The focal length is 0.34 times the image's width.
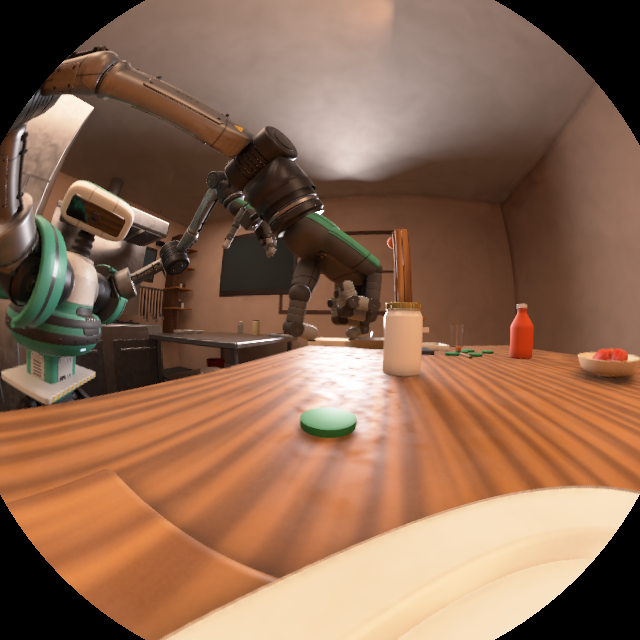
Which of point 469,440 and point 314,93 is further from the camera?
point 314,93

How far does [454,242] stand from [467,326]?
1320 millimetres

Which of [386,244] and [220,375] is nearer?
[220,375]

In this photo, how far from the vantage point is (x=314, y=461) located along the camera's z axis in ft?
0.55

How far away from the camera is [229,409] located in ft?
0.89

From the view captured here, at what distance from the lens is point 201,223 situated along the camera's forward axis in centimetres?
55.5

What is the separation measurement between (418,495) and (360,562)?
0.10 metres

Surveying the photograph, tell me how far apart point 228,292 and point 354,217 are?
2590 millimetres

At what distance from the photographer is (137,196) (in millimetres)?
2506

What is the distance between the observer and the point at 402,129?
5.478 ft

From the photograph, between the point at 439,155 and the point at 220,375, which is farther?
the point at 439,155

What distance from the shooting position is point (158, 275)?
3576 millimetres

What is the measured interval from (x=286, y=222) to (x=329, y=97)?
7.751 ft

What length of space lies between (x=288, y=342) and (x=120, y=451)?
3.13m

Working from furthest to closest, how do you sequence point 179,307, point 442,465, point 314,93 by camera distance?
point 179,307 → point 314,93 → point 442,465

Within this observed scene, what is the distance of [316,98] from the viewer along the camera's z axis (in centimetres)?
135.6

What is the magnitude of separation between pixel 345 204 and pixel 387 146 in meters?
1.38

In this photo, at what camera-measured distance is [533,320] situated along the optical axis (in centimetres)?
207.5

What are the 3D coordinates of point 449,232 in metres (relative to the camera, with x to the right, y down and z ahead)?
(2.053, -1.387, 2.875)

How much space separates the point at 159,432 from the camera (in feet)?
0.56

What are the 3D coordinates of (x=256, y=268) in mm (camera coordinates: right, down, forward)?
(-1106, -897, 3648)

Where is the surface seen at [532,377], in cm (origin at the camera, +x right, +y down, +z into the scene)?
(52.6, 14.2, 34.8)

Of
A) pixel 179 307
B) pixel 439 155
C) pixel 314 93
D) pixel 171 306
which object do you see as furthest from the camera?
pixel 179 307
